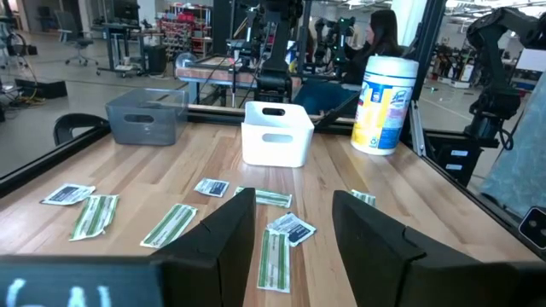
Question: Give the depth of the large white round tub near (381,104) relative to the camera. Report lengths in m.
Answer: It's roughly 0.593 meters from the lens.

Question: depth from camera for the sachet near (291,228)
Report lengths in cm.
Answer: About 37.2 centimeters.

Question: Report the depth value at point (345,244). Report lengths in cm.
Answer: Around 9.3 centimeters.

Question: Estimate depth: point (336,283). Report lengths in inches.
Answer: 11.6 inches or so.

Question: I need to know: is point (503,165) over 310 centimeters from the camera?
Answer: no

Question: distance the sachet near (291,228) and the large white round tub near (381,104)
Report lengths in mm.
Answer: I get 369 millimeters.

